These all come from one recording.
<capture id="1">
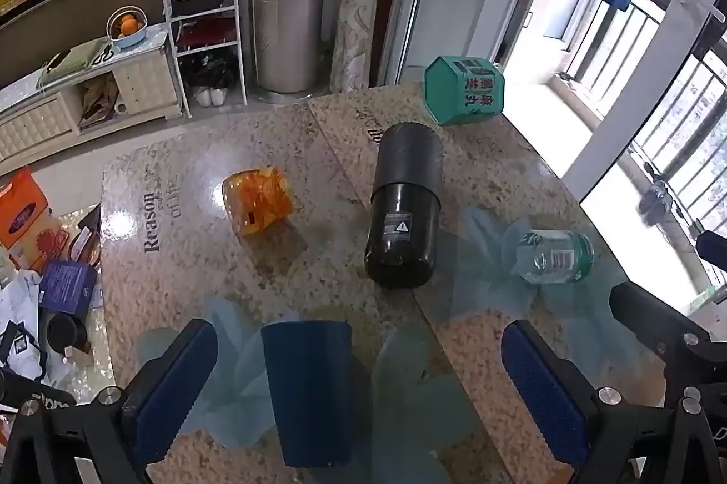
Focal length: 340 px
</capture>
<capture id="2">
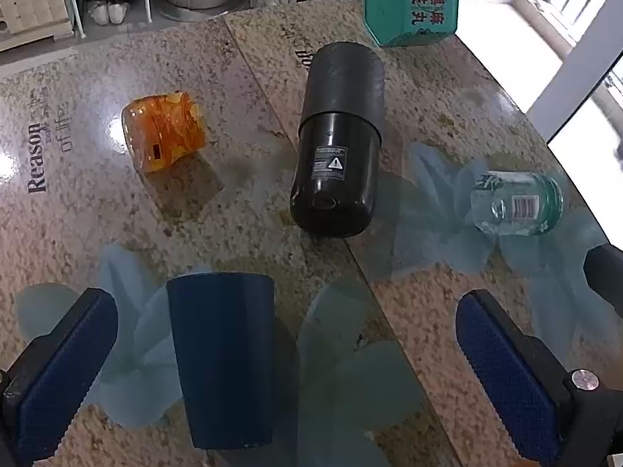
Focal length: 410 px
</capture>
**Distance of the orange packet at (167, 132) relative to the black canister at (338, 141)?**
5.5 inches

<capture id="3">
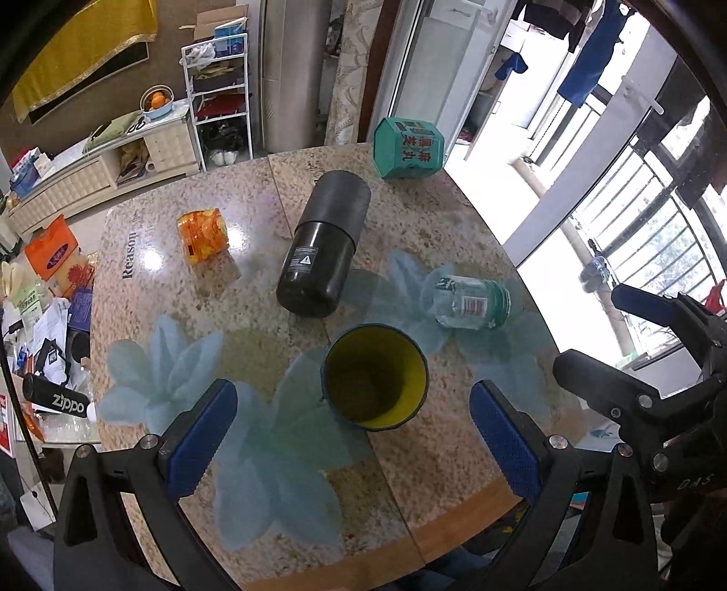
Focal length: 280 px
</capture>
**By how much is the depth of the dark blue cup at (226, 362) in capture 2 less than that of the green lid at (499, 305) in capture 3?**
2.7 inches

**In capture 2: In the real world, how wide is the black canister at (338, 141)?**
2.8 inches

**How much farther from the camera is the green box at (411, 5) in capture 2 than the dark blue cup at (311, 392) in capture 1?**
8.2 inches

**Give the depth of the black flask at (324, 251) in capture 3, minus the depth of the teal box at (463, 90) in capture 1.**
-6.3 inches

